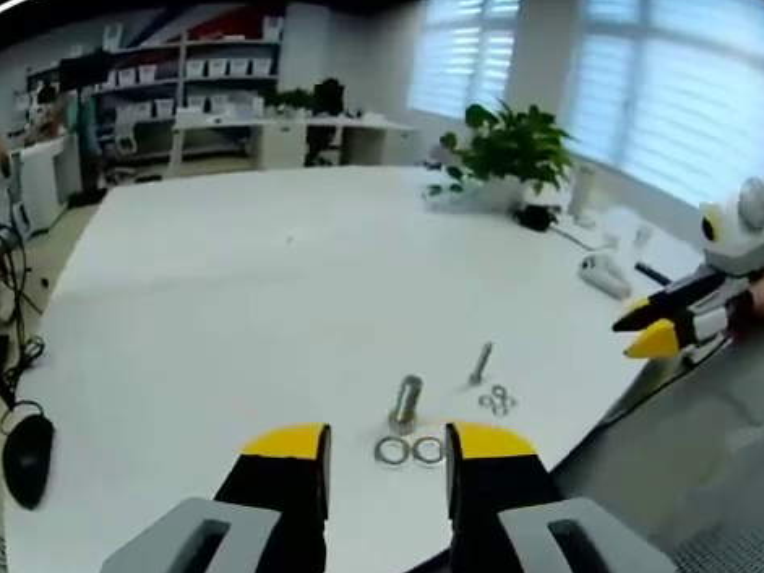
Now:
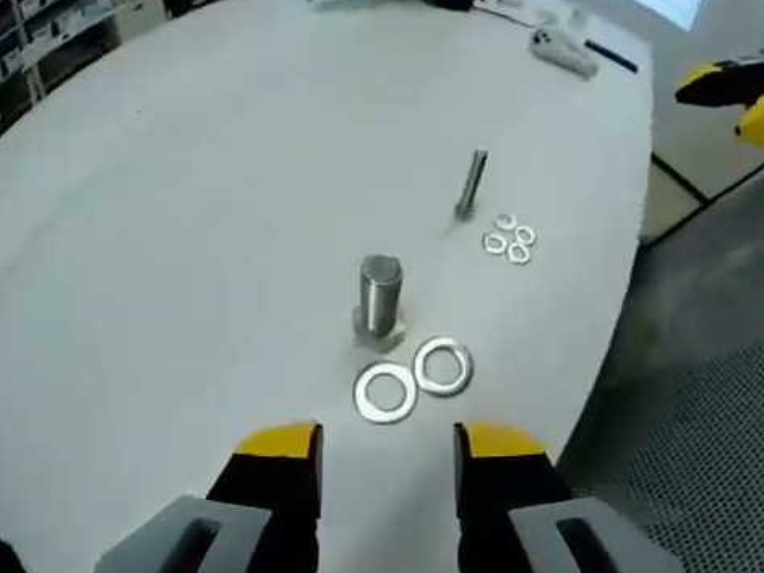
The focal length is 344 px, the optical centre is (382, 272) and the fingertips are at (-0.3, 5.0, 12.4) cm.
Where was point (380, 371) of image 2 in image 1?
[394, 442]
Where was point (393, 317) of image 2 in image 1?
[411, 415]
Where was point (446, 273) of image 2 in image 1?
[450, 410]
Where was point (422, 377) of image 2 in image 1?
[418, 453]
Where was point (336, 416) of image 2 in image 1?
[363, 456]
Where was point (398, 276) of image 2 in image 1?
[419, 386]
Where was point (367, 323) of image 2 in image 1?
[397, 414]
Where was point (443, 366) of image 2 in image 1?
[434, 449]
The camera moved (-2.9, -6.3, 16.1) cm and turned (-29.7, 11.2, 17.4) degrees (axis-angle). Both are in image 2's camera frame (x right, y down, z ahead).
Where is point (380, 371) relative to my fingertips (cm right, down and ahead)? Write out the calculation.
Match in image 1: (394, 442)
Lens distortion: too large to triangulate
Estimated depth ≈ 19.3 cm
Right of the camera = (x − centre x) × depth ÷ focal length = (380 − 382) × 19.3 ÷ 344 = -0.1 cm
Down from the camera = (y − centre y) × depth ÷ focal length = (371 − 272) × 19.3 ÷ 344 = 5.6 cm
From the fingertips = (right, down, depth) − fingertips = (-0.1, 5.6, 19.3) − (-0.3, 5.0, 12.4) = (0.2, 0.6, 6.9) cm
If I closed now, would that point be between the fingertips? no
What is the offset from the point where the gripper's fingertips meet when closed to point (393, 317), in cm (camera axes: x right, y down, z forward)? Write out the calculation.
Match in image 1: (411, 415)
Lens distortion: too large to triangulate
Estimated depth ≈ 18.0 cm
Right of the camera = (x − centre x) × depth ÷ focal length = (393 − 382) × 18.0 ÷ 344 = 0.6 cm
Down from the camera = (y − centre y) × depth ÷ focal length = (317 − 272) × 18.0 ÷ 344 = 2.4 cm
From the fingertips = (right, down, depth) − fingertips = (0.6, 2.4, 18.0) − (-0.3, 5.0, 12.4) = (0.9, -2.6, 5.6) cm
If I closed now, would that point be between the fingertips? no
